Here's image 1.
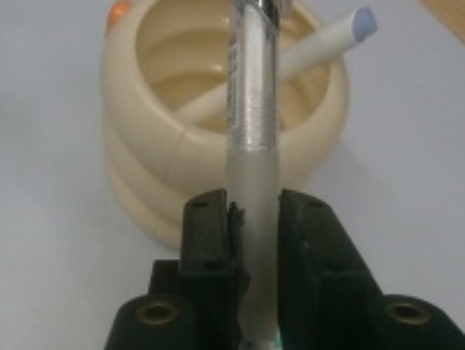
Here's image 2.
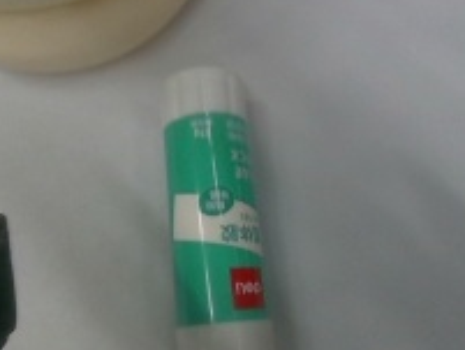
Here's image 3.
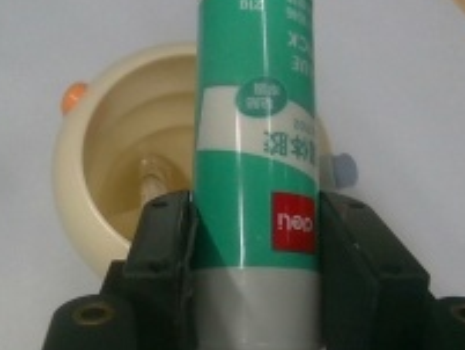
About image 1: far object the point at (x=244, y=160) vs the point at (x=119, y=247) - the point at (x=119, y=247)
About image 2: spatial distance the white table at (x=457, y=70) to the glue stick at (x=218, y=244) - 10.4 centimeters
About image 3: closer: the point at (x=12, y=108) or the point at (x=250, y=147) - the point at (x=250, y=147)
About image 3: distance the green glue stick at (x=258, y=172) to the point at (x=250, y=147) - 0.5 centimeters
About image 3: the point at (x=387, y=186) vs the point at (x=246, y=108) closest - the point at (x=246, y=108)
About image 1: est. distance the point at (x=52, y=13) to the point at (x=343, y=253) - 29.2 centimeters
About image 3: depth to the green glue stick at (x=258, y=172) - 8.7 centimeters
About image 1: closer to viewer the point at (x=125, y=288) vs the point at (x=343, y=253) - the point at (x=343, y=253)
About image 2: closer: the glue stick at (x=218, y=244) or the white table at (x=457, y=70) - the glue stick
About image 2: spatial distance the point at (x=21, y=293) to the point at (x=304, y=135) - 10.0 centimeters
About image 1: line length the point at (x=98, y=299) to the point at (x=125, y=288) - 1.5 centimeters
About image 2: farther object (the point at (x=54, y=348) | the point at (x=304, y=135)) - the point at (x=304, y=135)
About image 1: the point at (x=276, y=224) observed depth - 9.4 centimeters
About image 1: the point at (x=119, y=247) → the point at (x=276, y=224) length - 17.5 centimeters
